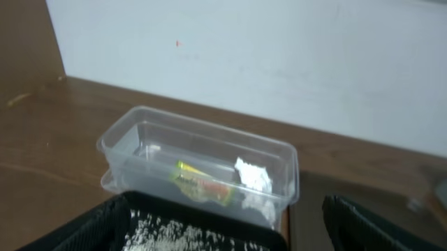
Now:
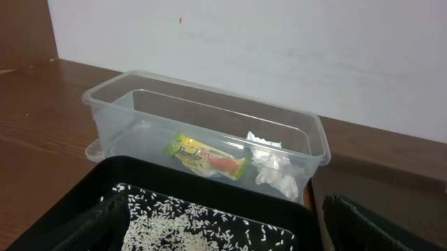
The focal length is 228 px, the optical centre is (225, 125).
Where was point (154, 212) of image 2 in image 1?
[159, 235]
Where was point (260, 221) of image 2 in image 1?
[243, 240]
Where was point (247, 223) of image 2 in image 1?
[233, 243]
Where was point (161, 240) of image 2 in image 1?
out of view
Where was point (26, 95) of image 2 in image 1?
[43, 122]
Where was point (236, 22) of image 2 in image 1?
[229, 46]
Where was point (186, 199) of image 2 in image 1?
[185, 222]
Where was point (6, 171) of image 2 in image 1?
[40, 202]
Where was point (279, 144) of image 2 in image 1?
[264, 169]
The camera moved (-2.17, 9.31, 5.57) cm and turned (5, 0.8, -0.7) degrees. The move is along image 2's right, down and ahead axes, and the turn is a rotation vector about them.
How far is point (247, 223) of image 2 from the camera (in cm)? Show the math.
Match in image 1: (233, 243)
Lens distortion: small
Corrected for the turn = (233, 243) rotated by (-5, -0.8, 0.7) degrees = (229, 270)
Parallax in y = 270 − 223 = 47 px
Pixels from centre = 270 − 125 = 145 px
Depth = (focal length × move down − pixels from centre × move ahead) ÷ parallax = (228 × 9.31 − 145 × 5.57) ÷ 47 = (2122.68 − 807.65) ÷ 47 = 1315.03 ÷ 47 = 28.0 cm
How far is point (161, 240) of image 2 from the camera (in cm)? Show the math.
Match in image 1: out of view, so can't triangulate
Depth by eye ≈ 24.5 cm
